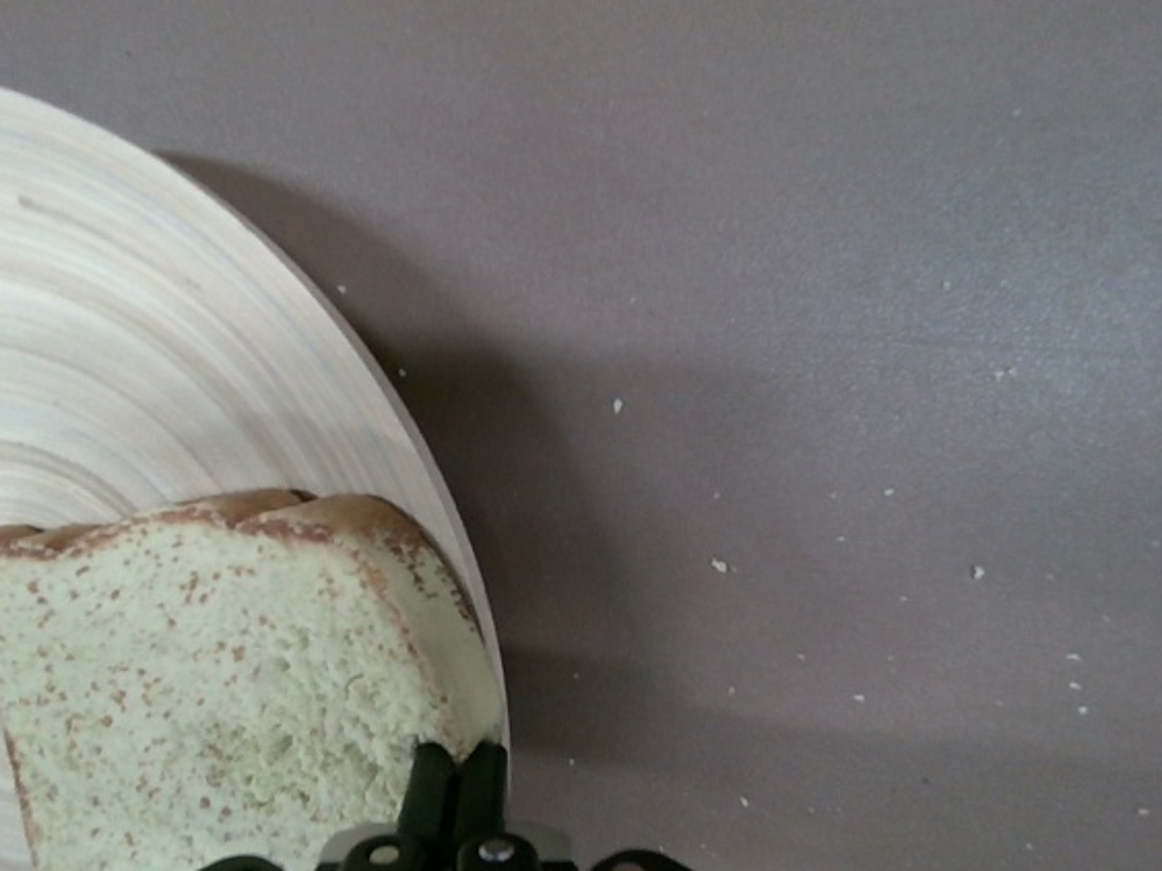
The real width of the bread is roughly 8.1 cm.
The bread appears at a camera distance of 16.6 cm.
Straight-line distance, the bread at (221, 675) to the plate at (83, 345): 8.5 cm.
